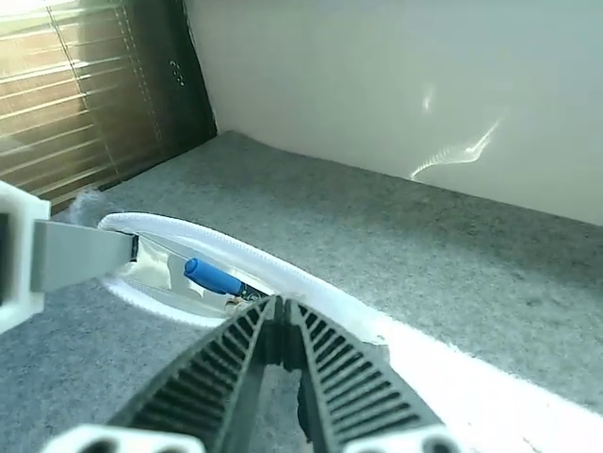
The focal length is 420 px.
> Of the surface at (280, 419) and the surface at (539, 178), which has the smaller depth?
the surface at (280, 419)
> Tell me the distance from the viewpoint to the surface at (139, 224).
191 mm
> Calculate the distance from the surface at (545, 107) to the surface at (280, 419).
368 mm
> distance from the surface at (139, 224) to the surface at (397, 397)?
145 mm
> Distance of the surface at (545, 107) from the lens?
410 mm
